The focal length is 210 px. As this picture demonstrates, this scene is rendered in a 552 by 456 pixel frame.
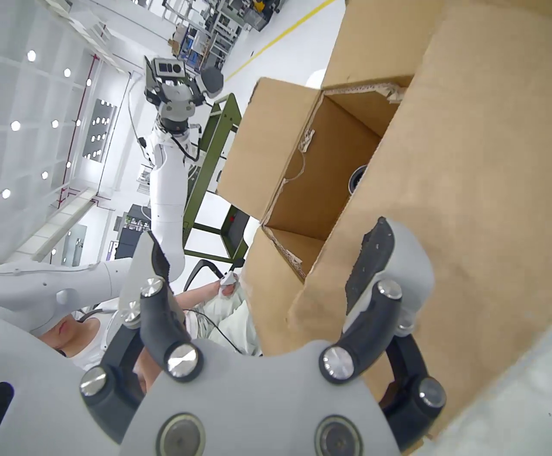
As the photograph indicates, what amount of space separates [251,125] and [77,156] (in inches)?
290.72

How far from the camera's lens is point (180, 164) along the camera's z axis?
49.4 centimetres

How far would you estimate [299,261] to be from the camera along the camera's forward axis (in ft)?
0.872

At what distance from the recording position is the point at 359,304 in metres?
0.073

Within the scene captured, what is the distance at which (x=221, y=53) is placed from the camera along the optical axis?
432.8 centimetres

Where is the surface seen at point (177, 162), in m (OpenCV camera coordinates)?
(-0.220, -0.132, 0.487)

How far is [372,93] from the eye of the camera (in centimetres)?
22.4

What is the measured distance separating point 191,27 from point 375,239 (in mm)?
5833

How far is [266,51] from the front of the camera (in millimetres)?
2818

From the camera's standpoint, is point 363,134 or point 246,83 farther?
point 246,83

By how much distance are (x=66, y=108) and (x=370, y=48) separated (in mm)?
7450

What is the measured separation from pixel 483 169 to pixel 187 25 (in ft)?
19.549

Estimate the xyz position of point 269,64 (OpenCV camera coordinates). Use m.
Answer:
(-0.002, -1.995, 2.608)

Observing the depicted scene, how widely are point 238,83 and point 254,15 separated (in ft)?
3.248

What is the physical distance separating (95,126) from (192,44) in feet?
11.379

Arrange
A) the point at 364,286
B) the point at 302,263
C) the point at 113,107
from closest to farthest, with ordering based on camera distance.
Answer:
the point at 364,286
the point at 302,263
the point at 113,107

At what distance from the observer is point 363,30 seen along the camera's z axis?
223 mm

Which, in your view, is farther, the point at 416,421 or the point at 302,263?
the point at 302,263

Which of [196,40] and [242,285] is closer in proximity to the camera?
[242,285]

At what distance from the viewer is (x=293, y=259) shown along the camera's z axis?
0.896 feet

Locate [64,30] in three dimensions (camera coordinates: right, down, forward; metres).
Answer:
(-4.386, -4.002, 3.791)

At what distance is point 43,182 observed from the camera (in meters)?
4.797

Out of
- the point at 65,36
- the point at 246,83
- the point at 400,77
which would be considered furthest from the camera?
the point at 65,36
